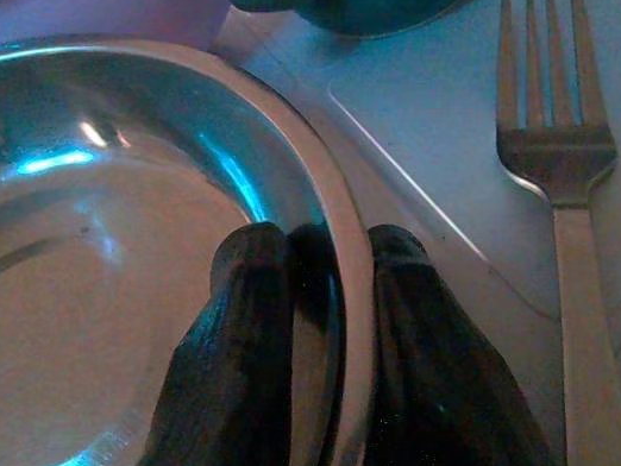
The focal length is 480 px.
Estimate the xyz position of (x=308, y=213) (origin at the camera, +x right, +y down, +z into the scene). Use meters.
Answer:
(-0.001, -0.004, 0.090)

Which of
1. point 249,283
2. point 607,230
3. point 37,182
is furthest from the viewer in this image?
point 37,182

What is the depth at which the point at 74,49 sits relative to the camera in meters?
0.113

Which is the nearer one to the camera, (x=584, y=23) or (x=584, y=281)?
(x=584, y=281)

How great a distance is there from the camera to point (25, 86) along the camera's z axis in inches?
4.82

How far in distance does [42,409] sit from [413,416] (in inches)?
3.52

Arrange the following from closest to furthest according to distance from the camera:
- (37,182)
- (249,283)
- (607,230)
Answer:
1. (249,283)
2. (607,230)
3. (37,182)

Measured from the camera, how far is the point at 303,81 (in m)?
0.166

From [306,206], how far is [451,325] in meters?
0.035

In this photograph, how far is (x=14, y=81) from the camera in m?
0.122

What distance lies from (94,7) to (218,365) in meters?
0.119

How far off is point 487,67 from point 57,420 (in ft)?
0.468

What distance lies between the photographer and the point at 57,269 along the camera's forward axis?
0.126 meters

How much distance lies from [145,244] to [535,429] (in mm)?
100

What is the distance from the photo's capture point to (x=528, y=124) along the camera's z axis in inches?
4.72

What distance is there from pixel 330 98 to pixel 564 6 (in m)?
0.071

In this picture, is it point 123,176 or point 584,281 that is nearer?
point 584,281

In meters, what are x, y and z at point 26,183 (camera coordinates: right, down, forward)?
(-0.087, -0.015, 0.141)

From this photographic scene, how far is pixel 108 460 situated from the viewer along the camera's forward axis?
10.0cm

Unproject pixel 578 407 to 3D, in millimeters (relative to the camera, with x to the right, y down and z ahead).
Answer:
(43, 28, 81)

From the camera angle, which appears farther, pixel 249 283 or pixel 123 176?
pixel 123 176

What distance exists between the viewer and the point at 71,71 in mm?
117

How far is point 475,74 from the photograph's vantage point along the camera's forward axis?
5.42 inches
